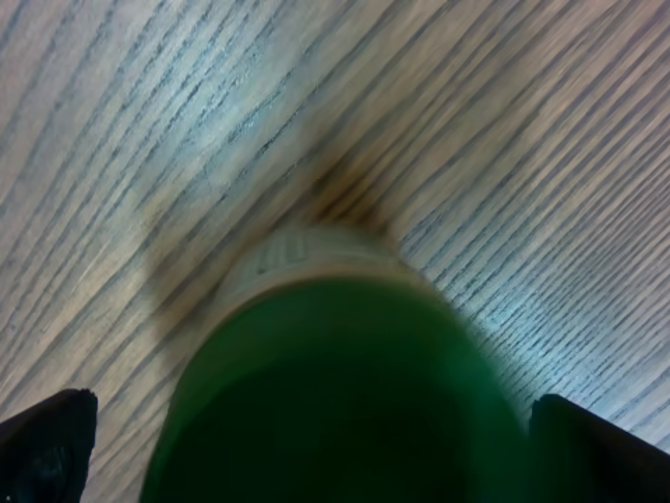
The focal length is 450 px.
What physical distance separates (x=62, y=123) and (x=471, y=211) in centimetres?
12.6

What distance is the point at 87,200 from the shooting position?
136 mm

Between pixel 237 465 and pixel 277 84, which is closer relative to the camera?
pixel 237 465

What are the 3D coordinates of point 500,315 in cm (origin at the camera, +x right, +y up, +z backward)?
(5.4, -2.1, -15.1)

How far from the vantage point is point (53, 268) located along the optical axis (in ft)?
0.47

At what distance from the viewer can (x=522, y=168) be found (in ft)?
0.46

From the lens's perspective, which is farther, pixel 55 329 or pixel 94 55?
pixel 55 329

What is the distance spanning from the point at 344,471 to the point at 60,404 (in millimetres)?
54

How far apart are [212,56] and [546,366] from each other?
0.478 ft

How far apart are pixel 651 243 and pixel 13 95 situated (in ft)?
0.66

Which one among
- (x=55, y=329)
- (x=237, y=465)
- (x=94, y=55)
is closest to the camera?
(x=237, y=465)

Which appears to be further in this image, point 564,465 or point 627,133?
point 627,133

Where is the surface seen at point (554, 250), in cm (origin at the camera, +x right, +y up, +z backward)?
(6.9, 0.0, -14.6)

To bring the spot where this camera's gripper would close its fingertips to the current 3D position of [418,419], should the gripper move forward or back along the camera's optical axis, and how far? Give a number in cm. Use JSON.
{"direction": "back", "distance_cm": 2.1}

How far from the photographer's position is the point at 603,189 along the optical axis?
0.465 ft

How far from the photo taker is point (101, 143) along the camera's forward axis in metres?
0.13

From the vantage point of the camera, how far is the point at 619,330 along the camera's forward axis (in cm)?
15.4

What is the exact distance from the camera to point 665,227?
0.14 meters

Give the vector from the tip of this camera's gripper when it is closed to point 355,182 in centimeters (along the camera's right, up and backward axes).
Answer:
(1.0, 5.5, -4.3)

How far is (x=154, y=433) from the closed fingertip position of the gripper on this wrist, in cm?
9.3

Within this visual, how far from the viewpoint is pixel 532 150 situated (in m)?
0.14

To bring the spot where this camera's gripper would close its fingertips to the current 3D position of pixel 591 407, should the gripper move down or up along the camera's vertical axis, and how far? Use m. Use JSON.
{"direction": "down", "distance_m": 0.020}

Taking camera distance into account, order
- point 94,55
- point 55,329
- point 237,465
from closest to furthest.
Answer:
point 237,465 < point 94,55 < point 55,329

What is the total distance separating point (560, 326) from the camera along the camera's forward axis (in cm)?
15.3

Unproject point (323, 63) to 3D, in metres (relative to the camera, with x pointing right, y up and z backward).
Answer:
(-0.004, 0.054, -0.129)

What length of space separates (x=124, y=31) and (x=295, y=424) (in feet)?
0.38

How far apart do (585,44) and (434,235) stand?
0.07 metres
